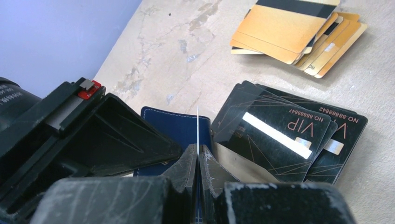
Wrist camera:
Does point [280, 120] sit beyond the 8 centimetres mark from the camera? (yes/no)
yes

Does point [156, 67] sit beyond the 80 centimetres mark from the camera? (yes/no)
no

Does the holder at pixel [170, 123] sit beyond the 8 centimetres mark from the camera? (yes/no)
yes

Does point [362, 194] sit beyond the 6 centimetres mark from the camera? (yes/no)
yes

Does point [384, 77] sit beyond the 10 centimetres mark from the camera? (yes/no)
yes

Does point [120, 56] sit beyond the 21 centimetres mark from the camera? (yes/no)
yes

